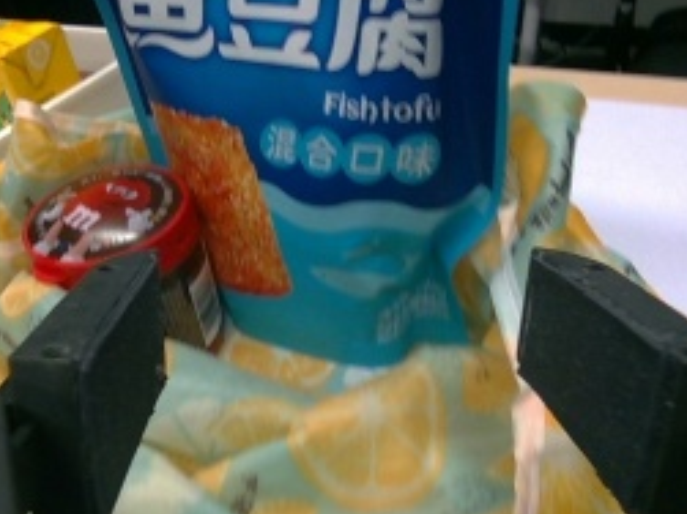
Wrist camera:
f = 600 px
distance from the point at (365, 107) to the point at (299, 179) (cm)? roughly 4 cm
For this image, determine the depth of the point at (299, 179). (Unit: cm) I'd say 20 cm.
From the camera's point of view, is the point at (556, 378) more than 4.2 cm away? yes
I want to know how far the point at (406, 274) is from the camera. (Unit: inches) I'd estimate 9 in.
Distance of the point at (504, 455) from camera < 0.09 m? no
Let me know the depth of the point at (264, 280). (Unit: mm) Close to 235 mm.
